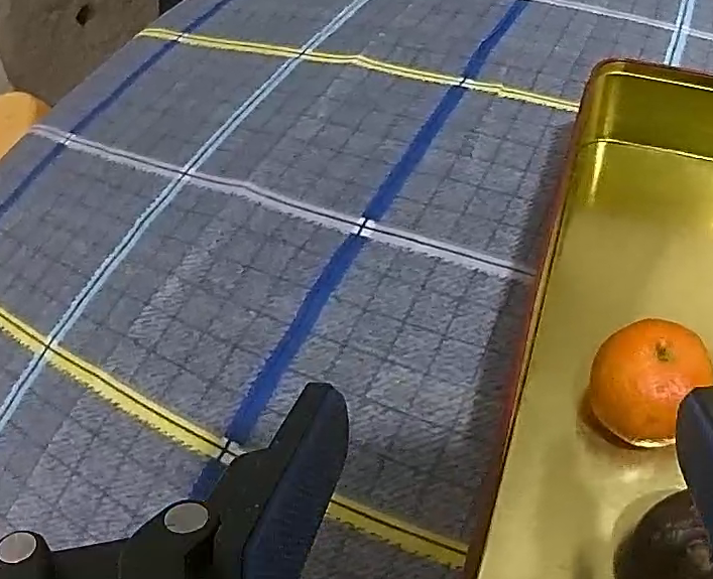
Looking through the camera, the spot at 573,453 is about 0.19 m away.
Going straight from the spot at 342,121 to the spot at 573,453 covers 0.20 m.
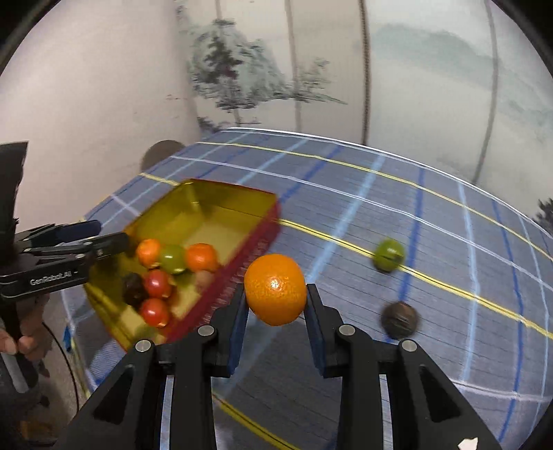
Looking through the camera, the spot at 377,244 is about 0.25 m away.
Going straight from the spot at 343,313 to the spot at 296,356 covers 0.06 m.
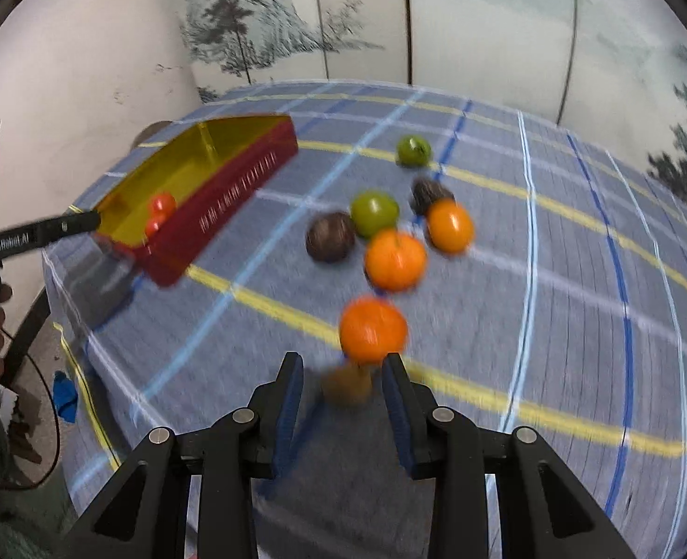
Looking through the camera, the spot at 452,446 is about 0.06 m away.
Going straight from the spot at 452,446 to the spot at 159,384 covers 0.18 m.
